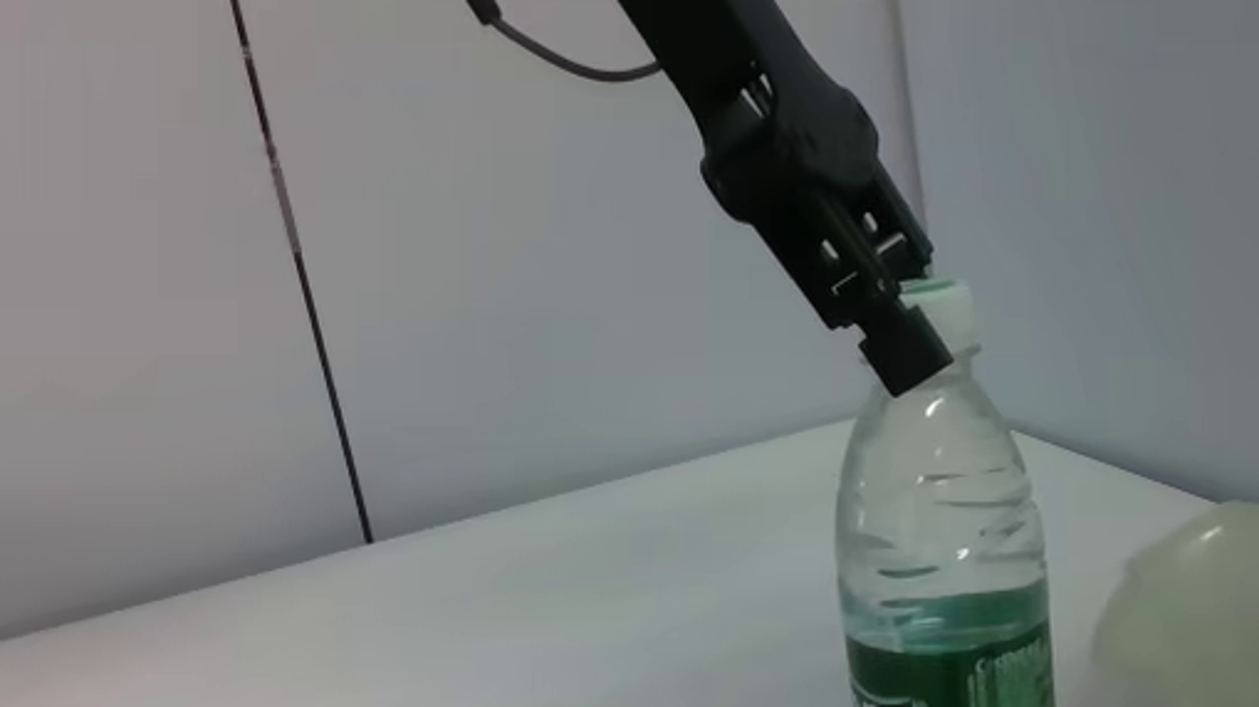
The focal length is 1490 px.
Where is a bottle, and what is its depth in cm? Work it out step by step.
Pixel: (936, 520)
Edge pixels: (842, 604), (1044, 588)
Size in the image = sqrt((1044 - 842)^2 + (604 - 588)^2) = 203 px
Physical size: about 5.6 cm
Distance from the camera = focal length * physical size / size in the image = 1490 * 5.6 / 203 = 41.1 cm
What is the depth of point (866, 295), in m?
0.380
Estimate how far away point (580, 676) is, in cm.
62.6
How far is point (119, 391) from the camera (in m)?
0.778
